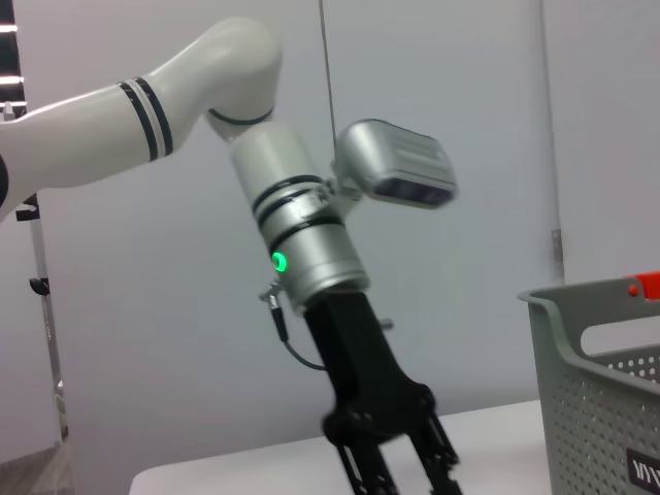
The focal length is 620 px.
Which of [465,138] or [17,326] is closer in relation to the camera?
[465,138]

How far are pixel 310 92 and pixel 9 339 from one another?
2.397m

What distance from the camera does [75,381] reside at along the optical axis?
2.858 ft

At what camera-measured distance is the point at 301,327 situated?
34.74 inches

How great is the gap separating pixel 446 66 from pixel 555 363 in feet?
1.710

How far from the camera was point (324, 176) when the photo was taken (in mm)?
872

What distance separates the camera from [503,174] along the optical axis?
881 millimetres

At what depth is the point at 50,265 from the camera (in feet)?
2.809

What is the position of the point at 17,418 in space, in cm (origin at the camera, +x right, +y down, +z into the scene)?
(-139.1, 73.3, 274.6)

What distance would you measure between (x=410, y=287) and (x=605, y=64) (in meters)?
0.378

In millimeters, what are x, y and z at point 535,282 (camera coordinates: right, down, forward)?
(284, 46, 893)

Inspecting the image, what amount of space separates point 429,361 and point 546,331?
440 mm

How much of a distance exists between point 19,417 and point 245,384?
2304 millimetres

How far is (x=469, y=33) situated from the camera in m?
0.865

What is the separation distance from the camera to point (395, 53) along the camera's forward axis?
864 millimetres

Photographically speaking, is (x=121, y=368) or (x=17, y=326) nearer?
(x=121, y=368)

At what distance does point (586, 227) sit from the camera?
0.835 metres

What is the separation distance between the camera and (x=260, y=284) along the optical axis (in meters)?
0.878

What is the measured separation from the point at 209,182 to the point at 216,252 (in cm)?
9.8

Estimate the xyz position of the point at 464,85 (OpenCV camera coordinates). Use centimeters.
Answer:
(17.8, -22.9, 87.0)

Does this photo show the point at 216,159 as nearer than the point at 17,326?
Yes
